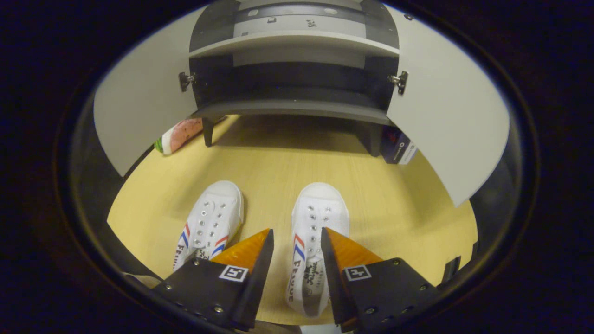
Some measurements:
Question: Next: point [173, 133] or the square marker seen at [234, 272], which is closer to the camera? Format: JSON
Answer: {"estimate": "square marker seen at [234, 272]"}

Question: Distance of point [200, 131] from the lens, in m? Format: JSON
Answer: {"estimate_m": 0.406}

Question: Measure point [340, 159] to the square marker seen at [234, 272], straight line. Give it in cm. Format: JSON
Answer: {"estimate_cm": 31.5}

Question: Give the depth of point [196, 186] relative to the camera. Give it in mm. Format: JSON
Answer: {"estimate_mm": 266}

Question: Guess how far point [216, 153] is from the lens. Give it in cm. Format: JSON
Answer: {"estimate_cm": 34.3}

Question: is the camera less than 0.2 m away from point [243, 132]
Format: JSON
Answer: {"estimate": false}

